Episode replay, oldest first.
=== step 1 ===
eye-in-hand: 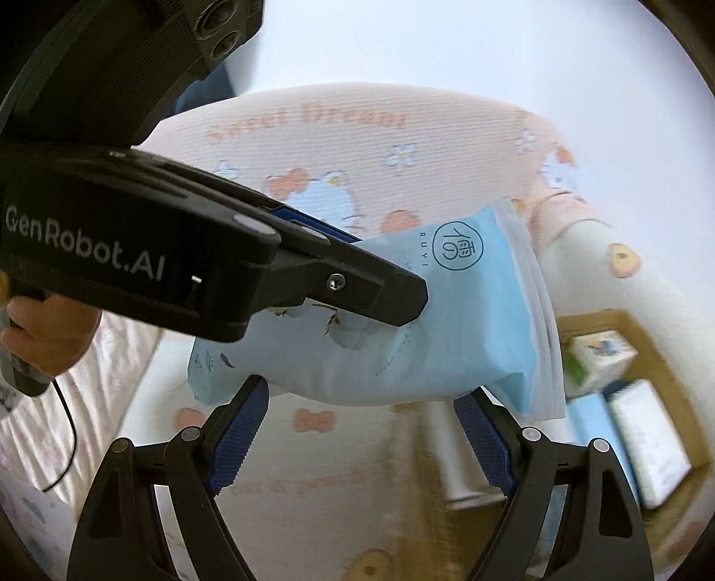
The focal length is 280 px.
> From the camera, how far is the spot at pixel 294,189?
39.3 centimeters
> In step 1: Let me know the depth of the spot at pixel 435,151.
36.0 centimeters
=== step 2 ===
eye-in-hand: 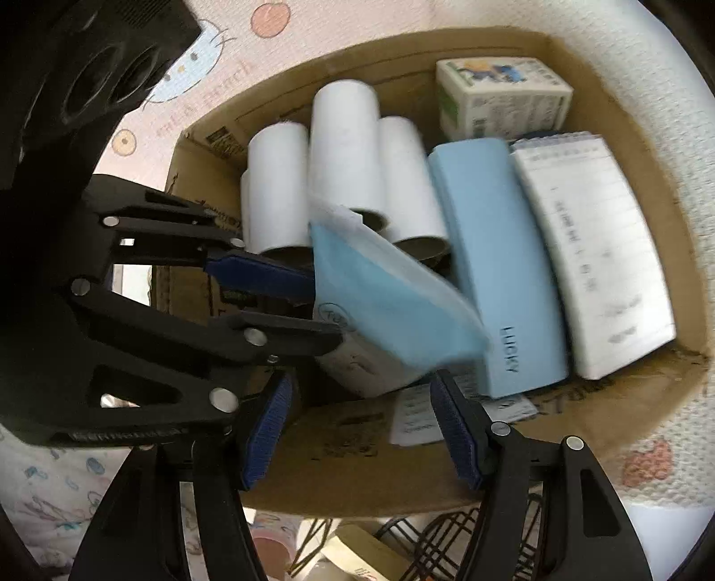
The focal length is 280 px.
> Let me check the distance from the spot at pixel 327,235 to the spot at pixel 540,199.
12.3 centimeters
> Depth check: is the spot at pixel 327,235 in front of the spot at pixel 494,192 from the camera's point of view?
yes
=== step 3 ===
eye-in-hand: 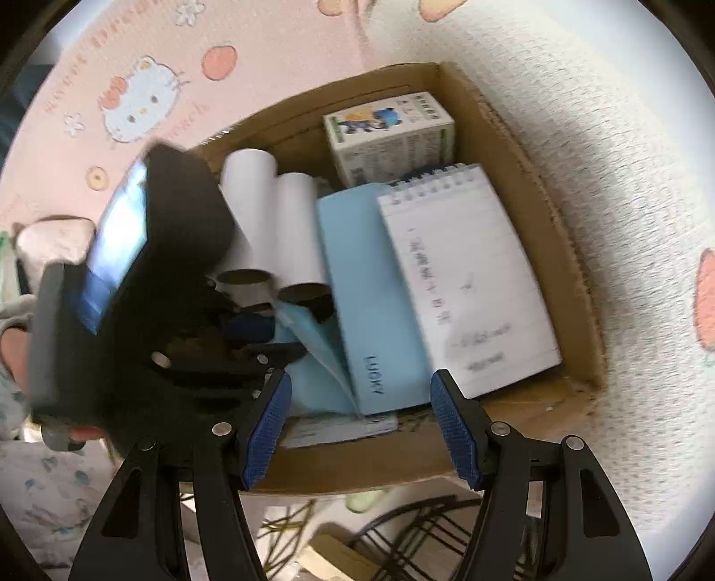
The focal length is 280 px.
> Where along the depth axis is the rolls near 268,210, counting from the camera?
17.0 centimeters
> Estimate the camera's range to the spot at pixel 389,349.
16.7 centimeters
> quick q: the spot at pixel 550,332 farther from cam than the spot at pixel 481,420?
yes
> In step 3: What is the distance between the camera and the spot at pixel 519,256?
14.8 centimeters
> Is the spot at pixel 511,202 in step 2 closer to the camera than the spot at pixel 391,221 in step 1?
yes
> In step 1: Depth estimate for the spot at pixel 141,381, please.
39.2 centimeters
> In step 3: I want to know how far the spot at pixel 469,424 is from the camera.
7.4 centimeters
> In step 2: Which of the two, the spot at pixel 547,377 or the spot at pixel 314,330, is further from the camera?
the spot at pixel 547,377
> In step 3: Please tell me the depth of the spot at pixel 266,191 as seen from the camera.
17.2 centimeters
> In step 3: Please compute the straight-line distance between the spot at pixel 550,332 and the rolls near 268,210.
19.7 centimeters
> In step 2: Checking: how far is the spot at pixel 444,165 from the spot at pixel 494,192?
3.7 centimeters
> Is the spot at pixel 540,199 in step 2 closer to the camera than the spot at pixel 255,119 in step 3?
yes
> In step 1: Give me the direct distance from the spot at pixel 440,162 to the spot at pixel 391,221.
12.3 centimeters
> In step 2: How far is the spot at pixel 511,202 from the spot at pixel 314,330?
14.2 centimeters
